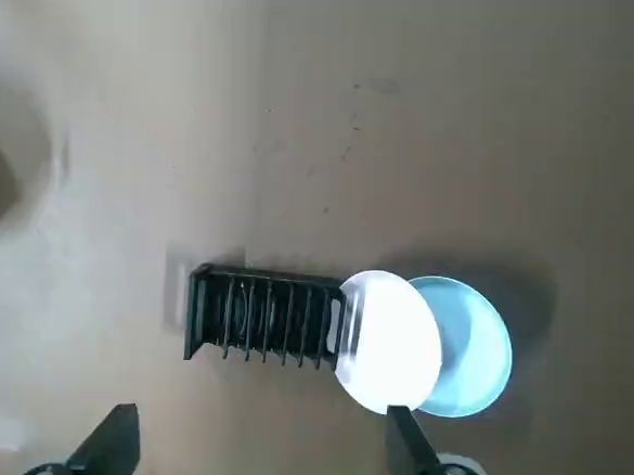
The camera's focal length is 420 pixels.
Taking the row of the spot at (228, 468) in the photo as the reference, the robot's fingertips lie above it.
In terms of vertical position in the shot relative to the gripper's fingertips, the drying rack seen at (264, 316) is further up.
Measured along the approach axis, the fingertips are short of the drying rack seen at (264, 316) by 43.3 cm.
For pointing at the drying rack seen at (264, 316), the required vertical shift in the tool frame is down.
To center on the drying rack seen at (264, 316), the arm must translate left.
